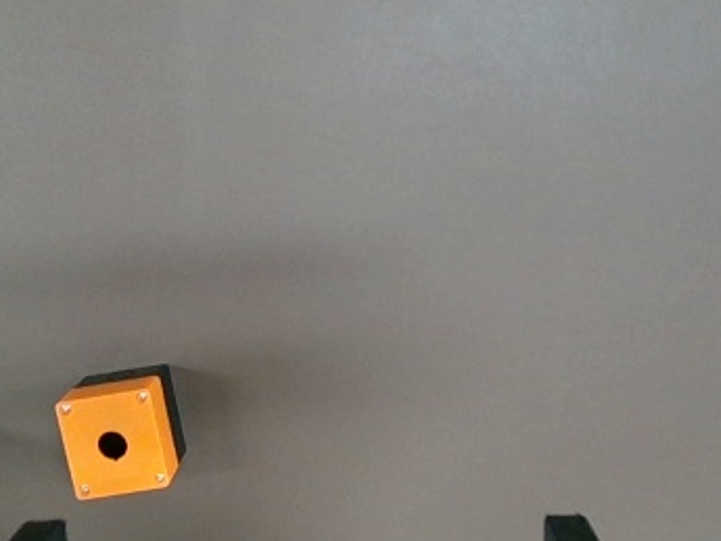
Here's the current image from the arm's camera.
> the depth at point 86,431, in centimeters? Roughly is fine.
60 centimeters
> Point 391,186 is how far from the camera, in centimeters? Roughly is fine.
63 centimeters
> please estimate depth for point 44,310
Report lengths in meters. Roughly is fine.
0.65 meters
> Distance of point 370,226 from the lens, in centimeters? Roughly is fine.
63 centimeters
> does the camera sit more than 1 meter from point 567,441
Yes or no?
No
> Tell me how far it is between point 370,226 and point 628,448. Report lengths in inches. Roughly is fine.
11 inches
